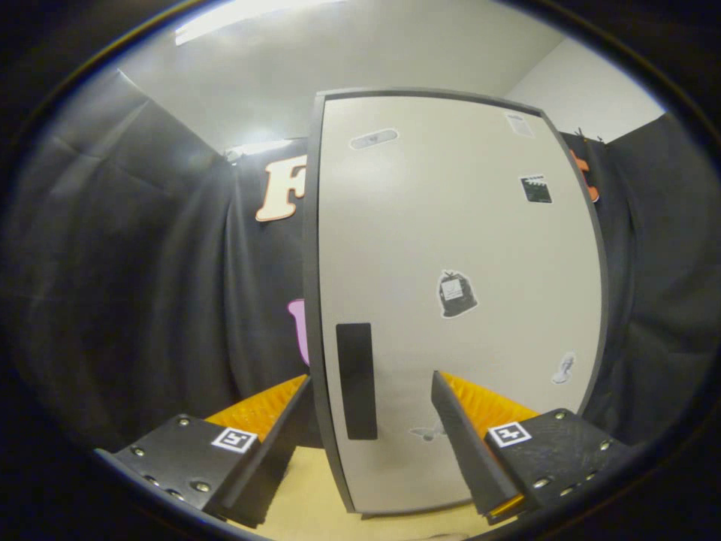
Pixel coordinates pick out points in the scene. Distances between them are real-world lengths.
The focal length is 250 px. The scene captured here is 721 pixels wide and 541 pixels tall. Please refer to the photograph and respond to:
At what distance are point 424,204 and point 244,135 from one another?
1.282 metres

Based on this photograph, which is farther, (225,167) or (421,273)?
(225,167)

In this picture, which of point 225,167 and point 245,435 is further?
point 225,167

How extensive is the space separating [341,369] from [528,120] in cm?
46.7

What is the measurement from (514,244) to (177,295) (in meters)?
0.906

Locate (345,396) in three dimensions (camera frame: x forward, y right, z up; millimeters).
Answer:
(204, -15, -136)

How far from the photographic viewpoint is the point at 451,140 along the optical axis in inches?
9.50

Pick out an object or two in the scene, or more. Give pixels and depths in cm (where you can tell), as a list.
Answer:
- dark vertical handle (357,379): 20.7 cm
- light floor (315,511)
- shoe cabinet (458,300): 21.5 cm

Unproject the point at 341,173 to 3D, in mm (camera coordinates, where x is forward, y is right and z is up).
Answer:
(239, -21, 116)

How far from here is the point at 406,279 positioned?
220 millimetres

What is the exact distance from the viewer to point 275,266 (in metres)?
0.885

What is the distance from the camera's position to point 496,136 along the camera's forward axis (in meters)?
0.240

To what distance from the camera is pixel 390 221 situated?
0.229 m

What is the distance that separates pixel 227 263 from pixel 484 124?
0.929m

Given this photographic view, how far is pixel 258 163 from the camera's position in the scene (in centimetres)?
99.0

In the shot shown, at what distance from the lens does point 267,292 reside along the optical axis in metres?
0.857

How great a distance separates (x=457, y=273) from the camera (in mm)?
219

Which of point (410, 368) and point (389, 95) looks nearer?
point (410, 368)
